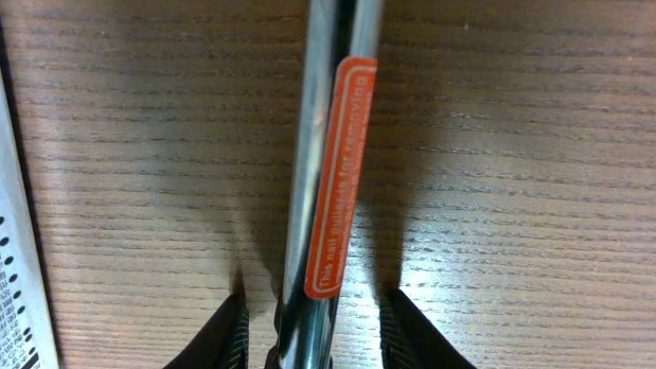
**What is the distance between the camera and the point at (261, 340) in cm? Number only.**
6.8

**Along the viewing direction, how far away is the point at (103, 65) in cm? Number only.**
7.1

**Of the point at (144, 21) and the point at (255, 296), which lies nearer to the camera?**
point at (144, 21)

